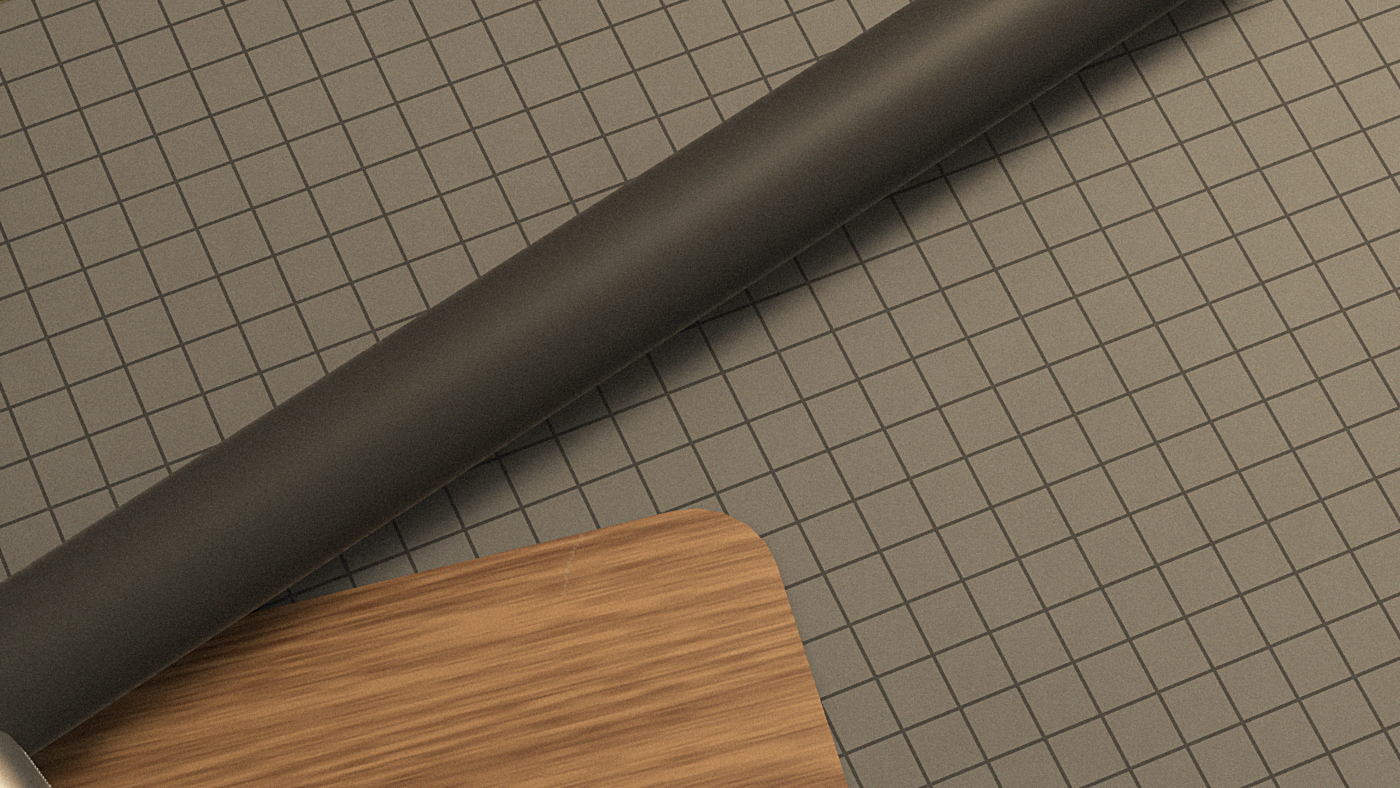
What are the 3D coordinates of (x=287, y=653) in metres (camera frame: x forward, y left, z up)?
(0.635, 0.065, -0.041)

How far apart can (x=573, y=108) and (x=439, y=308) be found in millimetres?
60

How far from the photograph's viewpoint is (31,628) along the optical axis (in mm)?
608

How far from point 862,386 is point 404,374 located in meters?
0.08

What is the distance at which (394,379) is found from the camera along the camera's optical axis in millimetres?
630

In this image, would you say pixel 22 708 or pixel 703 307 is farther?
pixel 703 307

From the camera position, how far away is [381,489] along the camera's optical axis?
0.63m

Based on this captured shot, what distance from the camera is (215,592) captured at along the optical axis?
618 millimetres

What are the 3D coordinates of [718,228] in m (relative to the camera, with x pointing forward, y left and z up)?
(0.646, -0.003, 0.027)

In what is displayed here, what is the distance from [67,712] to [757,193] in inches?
5.43

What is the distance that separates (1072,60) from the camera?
67.3cm

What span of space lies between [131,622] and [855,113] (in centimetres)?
14.4

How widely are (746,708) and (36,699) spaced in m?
0.11

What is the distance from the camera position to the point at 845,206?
658 millimetres

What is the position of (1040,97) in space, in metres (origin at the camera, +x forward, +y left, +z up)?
(0.688, -0.058, 0.051)

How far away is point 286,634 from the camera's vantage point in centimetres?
63.7

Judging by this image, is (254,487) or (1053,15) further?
(1053,15)

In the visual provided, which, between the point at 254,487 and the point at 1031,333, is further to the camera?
the point at 1031,333

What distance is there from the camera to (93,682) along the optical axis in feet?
2.01

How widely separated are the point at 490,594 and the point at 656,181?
0.07 m

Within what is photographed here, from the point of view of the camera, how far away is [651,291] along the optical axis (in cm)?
64.2
